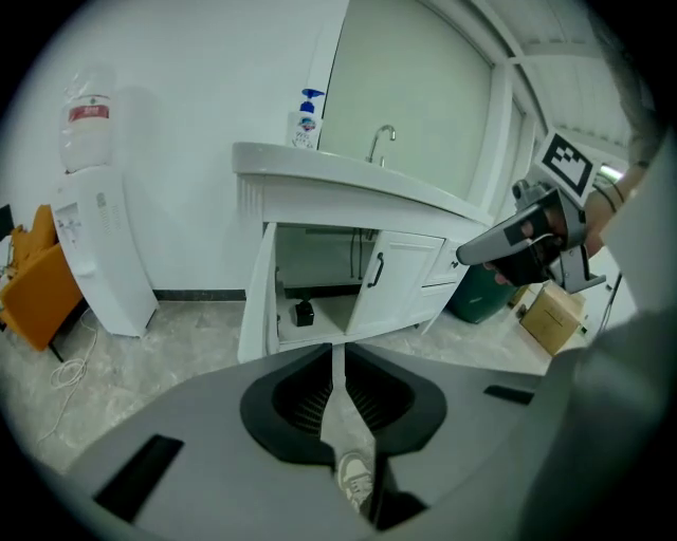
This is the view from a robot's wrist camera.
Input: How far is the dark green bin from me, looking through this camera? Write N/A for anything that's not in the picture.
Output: 85 cm
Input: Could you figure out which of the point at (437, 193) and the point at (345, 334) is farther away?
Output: the point at (345, 334)
